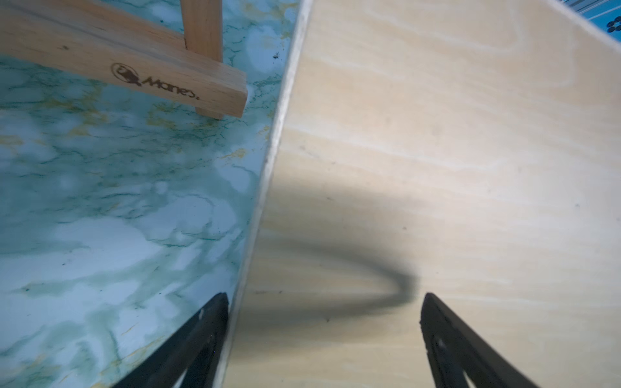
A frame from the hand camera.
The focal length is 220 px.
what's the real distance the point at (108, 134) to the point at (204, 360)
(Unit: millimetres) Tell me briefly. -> Roughly 145 millimetres.
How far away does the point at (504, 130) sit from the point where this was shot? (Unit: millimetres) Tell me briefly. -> The depth is 93 millimetres.
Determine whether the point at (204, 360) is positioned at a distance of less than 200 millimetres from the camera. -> Yes
